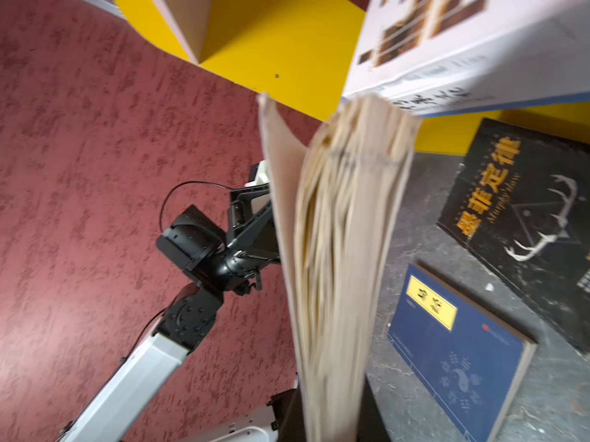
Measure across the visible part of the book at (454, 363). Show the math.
Physical size ≈ 18.6 cm
Edges: (391, 321), (511, 401)
Size in pixels = √((511 − 391)² + (401 − 321)²) = 144 px
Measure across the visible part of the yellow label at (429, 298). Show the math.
Physical size ≈ 8.5 cm
Edges: (409, 282), (454, 320)
Size in pixels = √((454 − 409)² + (320 − 282)²) = 59 px
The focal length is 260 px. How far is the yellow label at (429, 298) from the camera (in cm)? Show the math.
Depth = focal length × physical size / size in pixels = 260 × 8.5 / 59 = 37.5 cm
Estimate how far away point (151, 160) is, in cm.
65.6
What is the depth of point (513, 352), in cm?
25.5
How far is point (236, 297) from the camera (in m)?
0.707
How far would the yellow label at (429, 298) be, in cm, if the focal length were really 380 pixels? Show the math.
Depth = focal length × physical size / size in pixels = 380 × 8.5 / 59 = 54.7 cm
